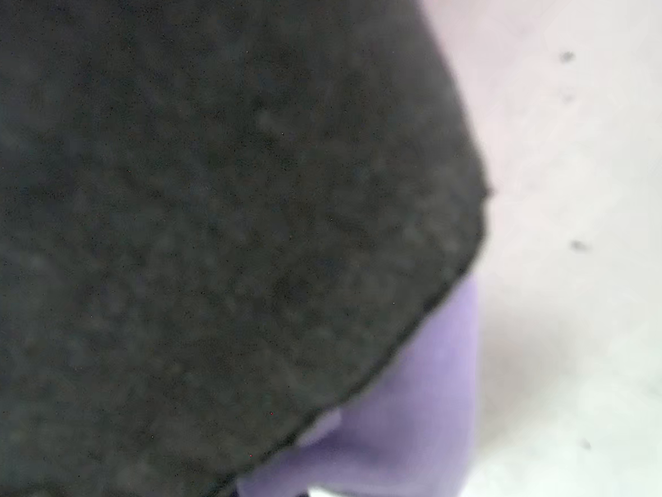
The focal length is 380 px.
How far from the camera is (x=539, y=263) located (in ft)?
0.204

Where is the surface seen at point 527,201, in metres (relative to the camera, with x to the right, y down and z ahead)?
(0.027, -0.006, 0.060)

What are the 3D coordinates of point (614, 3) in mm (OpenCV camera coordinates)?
(31, -26, 50)

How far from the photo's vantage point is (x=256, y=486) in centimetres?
6.5

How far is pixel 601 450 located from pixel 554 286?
27mm

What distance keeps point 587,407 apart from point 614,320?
15 mm

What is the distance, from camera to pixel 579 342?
0.212 ft

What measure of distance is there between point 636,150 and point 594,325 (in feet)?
0.077

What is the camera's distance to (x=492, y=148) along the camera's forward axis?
0.058 m

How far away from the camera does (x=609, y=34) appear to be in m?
0.051

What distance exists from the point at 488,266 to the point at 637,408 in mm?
28

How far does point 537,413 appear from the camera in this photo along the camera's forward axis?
0.071m

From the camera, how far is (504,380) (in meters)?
0.070

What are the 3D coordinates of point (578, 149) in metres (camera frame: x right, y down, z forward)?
(0.031, -0.012, 0.056)

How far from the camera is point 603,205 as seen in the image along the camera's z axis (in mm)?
57

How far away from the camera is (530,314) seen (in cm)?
6.5

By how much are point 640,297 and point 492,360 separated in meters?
0.021
